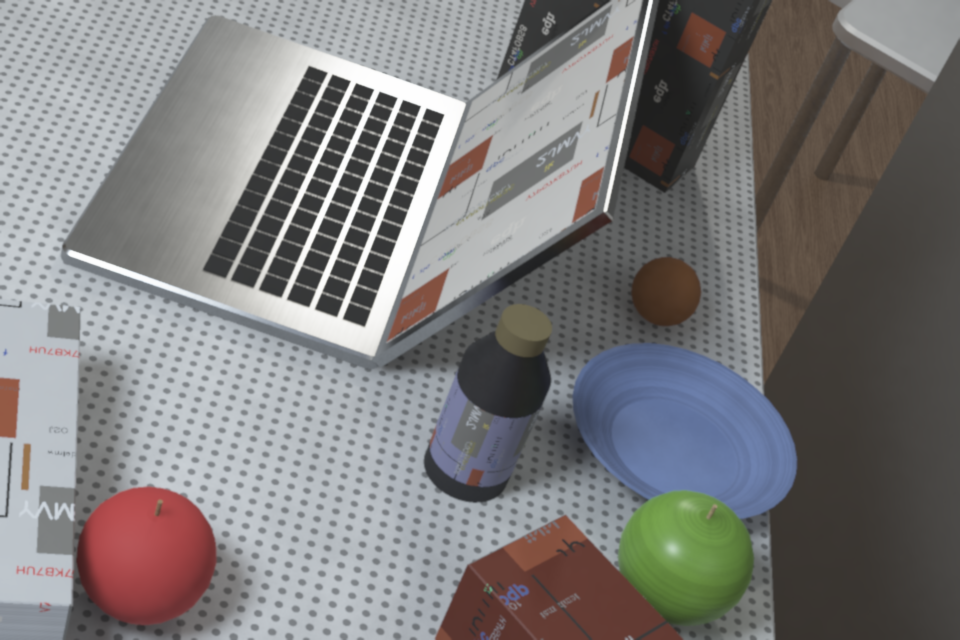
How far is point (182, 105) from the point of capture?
119.9cm

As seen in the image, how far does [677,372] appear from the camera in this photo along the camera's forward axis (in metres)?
1.134

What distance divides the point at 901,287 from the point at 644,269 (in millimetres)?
870

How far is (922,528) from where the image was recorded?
1.698 m

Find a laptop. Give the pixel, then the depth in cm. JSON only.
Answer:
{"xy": [362, 184], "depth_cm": 119.2}

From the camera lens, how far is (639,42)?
1.116 m

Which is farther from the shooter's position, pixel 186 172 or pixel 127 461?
pixel 186 172

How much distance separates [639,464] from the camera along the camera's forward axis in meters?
1.074

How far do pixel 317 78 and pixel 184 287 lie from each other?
0.894ft

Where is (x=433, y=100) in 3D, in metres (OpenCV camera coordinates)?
(-0.036, -0.170, 1.295)

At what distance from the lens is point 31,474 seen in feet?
2.797

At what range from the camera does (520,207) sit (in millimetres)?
1060

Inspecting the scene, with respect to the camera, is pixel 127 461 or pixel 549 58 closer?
pixel 127 461

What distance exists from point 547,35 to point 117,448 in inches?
20.52

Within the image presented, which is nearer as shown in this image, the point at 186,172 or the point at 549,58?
the point at 186,172

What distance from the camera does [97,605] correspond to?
86.1 cm

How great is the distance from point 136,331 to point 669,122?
461 millimetres

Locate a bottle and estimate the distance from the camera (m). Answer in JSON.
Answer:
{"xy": [491, 408], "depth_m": 0.960}

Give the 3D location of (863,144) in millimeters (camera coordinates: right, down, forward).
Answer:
(689, -315, 3006)
